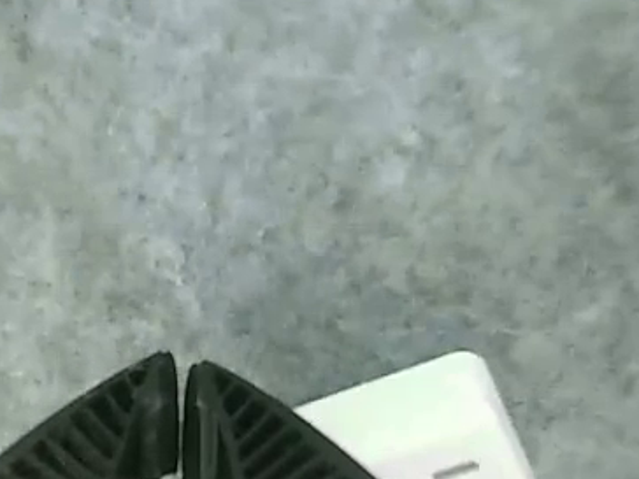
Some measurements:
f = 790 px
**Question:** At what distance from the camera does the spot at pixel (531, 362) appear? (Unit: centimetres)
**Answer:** Around 14.6 centimetres.

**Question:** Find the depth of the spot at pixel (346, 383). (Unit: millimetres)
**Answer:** I'd say 143 millimetres.

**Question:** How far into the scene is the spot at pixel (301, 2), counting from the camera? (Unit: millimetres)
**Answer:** Around 125 millimetres.

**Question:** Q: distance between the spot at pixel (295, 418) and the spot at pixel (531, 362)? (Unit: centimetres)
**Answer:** approx 5.4 centimetres

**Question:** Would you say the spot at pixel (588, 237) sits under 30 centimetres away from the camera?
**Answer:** yes

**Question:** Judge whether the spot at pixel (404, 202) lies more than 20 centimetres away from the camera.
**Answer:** no

